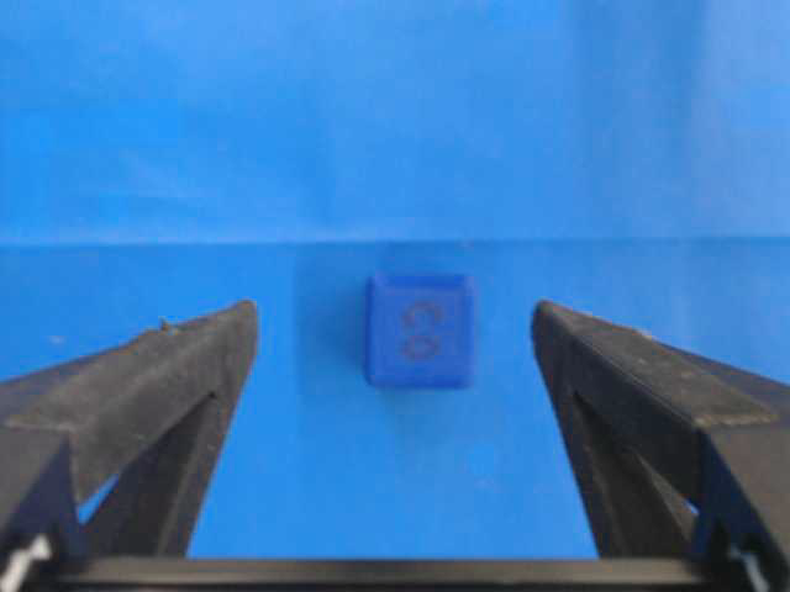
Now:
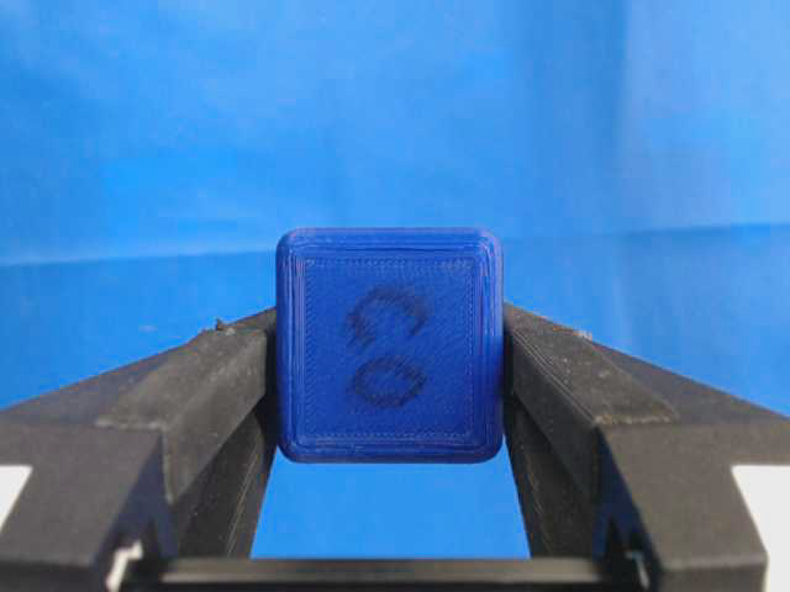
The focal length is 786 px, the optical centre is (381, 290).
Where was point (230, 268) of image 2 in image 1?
[177, 256]
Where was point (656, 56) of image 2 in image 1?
out of view
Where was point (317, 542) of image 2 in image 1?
out of view
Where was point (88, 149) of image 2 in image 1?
out of view
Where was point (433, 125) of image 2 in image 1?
[454, 75]
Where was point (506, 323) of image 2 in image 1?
on the gripper
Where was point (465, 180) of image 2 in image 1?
[494, 151]
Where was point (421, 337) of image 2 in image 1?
moved
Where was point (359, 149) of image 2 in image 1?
[355, 104]
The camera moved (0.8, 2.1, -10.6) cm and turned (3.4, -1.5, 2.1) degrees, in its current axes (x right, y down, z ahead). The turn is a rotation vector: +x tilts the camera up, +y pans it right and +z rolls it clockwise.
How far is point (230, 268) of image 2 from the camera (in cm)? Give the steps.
Match in image 1: (177, 256)
Lens distortion: small
Corrected for the turn = (177, 256) rotated by (-3.4, 1.5, -2.1) degrees = (199, 310)
Parallax in y = 310 − 268 = 42 px
Pixels from centre = 310 − 290 = 20 px
Depth = (focal length × move down − pixels from centre × move ahead) / parallax = (786 × 2.1 − 20 × (-10.6)) / 42 = (1650.6 − (-212)) / 42 = 1862.6 / 42 = 44.3 cm
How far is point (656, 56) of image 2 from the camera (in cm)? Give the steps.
Match in image 1: out of view, so can't triangulate
Depth by eye ≈ 43.9 cm
